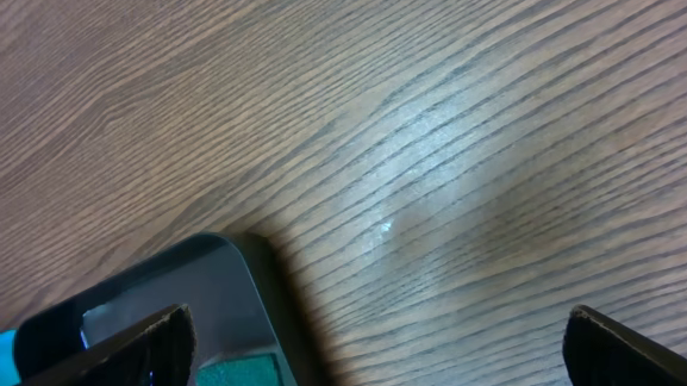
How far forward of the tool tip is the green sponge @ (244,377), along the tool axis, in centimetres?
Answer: Still 9.9cm.
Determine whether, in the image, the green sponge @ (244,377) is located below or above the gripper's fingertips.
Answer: In the image, the green sponge @ (244,377) is below the gripper's fingertips.
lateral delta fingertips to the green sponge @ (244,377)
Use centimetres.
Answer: Roughly 8.5cm to the left for the green sponge @ (244,377).
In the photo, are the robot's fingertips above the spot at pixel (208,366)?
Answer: Yes.
